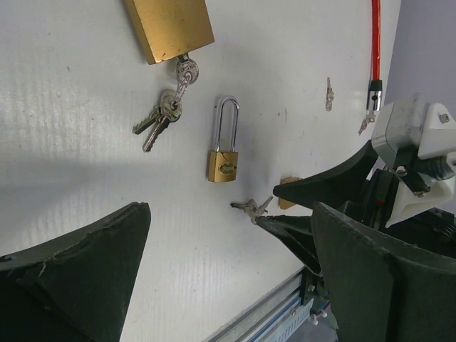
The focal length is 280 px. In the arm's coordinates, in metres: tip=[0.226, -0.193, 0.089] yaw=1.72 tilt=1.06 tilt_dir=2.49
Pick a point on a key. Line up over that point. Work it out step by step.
Key: at (169, 110)
Where the gripper would land: (146, 185)
Gap right in the image ≈ 0.019 m
Gap up in the image ≈ 0.052 m
Image right, in the arm's axes = (cos(yaw), sin(yaw)) = (cos(1.72), sin(1.72)) = (-0.149, 0.989)
Image up, in the arm's axes = (-sin(yaw), cos(yaw)) = (-0.989, -0.149)
Move = gap right * image right + gap up * image up = 0.019 * (-0.149, 0.989) + 0.052 * (-0.989, -0.149) = (-0.054, 0.011) m
New position = tip + move = (0.226, -0.193) + (-0.054, 0.011) = (0.172, -0.182) m
Length of the move = sqrt((-0.054)^2 + 0.011^2) = 0.055 m
Lined up to begin with (within 0.02 m)? 0.055 >= 0.02, so no
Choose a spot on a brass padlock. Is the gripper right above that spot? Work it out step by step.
Brass padlock: at (172, 28)
Where the gripper would land: (146, 185)
Gap right in the image ≈ 0.012 m
Gap up in the image ≈ 0.100 m
Image right, in the arm's axes = (cos(yaw), sin(yaw)) = (cos(1.72), sin(1.72)) = (-0.149, 0.989)
Image up, in the arm's axes = (-sin(yaw), cos(yaw)) = (-0.989, -0.149)
Move = gap right * image right + gap up * image up = 0.012 * (-0.149, 0.989) + 0.100 * (-0.989, -0.149) = (-0.101, -0.003) m
New position = tip + move = (0.226, -0.193) + (-0.101, -0.003) = (0.125, -0.196) m
Length of the move = sqrt((-0.101)^2 + (-0.003)^2) = 0.101 m
Lined up (within 0.02 m)? 0.101 >= 0.02, so no
